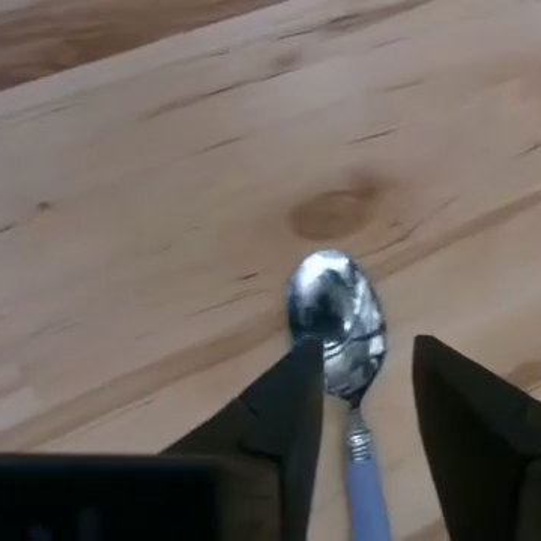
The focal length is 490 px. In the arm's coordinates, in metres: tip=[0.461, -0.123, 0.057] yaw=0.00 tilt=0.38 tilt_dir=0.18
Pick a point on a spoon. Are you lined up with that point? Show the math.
Spoon: pixel (335, 316)
Going straight down, the gripper lands at: (297, 287)
Gap right in the image ≈ 0.013 m
Gap up in the image ≈ -0.011 m
Image right, in the arm's axes = (cos(yaw), sin(yaw)) = (cos(0.00), sin(0.00)) = (1.000, 0.000)
Image up, in the arm's axes = (-sin(yaw), cos(yaw)) = (0.000, 1.000)
Move = gap right · image right + gap up · image up = 0.013 · (1.000, 0.000) + (-0.011) · (0.000, 1.000) = (0.013, -0.011) m
Goal = tip + move = (0.461, -0.123) + (0.013, -0.011) = (0.474, -0.134) m
Length of the move = √(0.013² + (-0.011)²) = 0.017 m
Lined up (within 0.02 m)? 0.017 < 0.02, so yes
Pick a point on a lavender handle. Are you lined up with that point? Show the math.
Lavender handle: pixel (365, 495)
Going straight down, the gripper lands at: (297, 287)
Gap right in the image ≈ 0.025 m
Gap up in the image ≈ -0.089 m
Image right, in the arm's axes = (cos(yaw), sin(yaw)) = (cos(0.00), sin(0.00)) = (1.000, 0.000)
Image up, in the arm's axes = (-sin(yaw), cos(yaw)) = (0.000, 1.000)
Move = gap right · image right + gap up · image up = 0.025 · (1.000, 0.000) + (-0.089) · (0.000, 1.000) = (0.025, -0.089) m
Goal = tip + move = (0.461, -0.123) + (0.025, -0.089) = (0.486, -0.212) m
Length of the move = √(0.025² + (-0.089)²) = 0.092 m
Lined up (within 0.02 m)? 0.092 ≥ 0.02, so no
